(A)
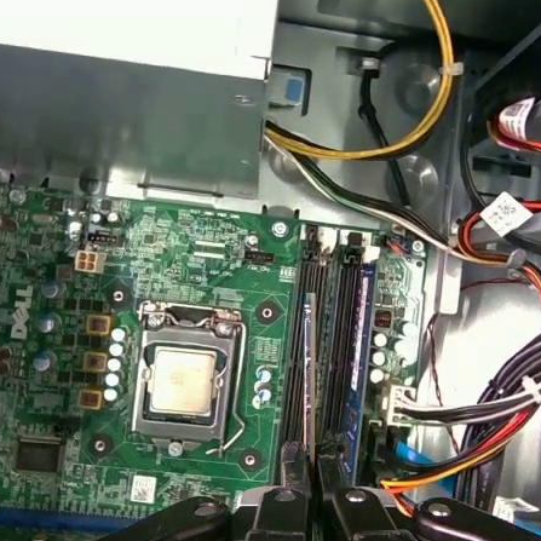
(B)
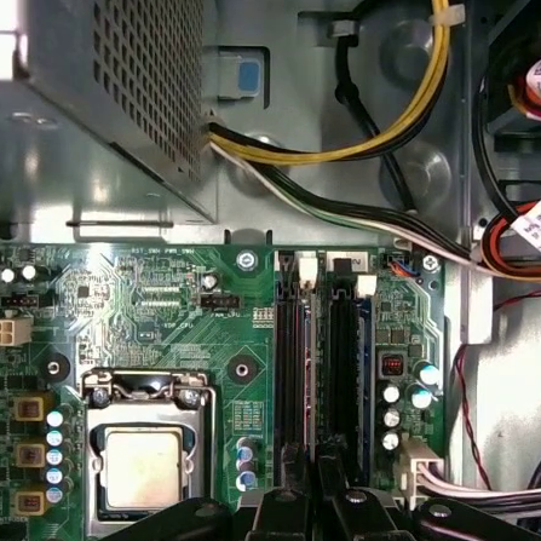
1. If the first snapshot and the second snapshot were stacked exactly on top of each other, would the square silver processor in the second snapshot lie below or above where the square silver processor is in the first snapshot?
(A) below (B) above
A
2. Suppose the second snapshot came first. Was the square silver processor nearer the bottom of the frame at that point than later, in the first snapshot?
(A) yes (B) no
A
